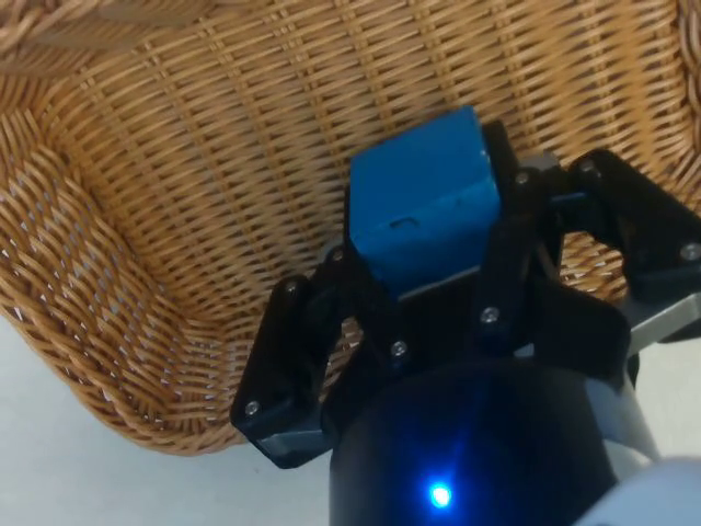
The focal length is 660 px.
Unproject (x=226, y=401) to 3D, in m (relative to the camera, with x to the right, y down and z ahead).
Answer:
(-0.057, 0.057, 0.298)

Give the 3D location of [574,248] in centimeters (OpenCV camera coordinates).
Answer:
(9.3, -1.1, 28.0)

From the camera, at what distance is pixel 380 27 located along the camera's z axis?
244mm

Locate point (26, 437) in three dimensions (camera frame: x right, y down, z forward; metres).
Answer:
(-0.186, 0.093, 0.384)

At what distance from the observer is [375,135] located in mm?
266

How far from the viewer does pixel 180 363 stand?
12.08 inches

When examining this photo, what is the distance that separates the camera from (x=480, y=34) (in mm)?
245

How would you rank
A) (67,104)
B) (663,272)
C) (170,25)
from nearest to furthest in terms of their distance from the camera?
(663,272) < (170,25) < (67,104)

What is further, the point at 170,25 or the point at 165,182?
the point at 165,182

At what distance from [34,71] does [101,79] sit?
0.97 inches

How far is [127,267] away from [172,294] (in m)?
0.025

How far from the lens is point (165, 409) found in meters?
0.294

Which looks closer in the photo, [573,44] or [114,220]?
[573,44]

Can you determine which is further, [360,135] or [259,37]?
[360,135]

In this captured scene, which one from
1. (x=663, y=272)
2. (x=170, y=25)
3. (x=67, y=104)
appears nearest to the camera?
(x=663, y=272)

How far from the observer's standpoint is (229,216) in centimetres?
28.7

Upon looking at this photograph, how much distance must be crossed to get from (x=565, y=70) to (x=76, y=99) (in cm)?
18.7

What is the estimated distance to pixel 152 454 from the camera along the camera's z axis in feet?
1.295

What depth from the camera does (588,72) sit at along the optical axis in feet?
0.833

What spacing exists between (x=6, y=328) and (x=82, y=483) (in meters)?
0.124

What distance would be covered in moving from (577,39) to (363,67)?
0.260 ft

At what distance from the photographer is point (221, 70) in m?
0.252

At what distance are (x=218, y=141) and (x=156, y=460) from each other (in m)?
0.219
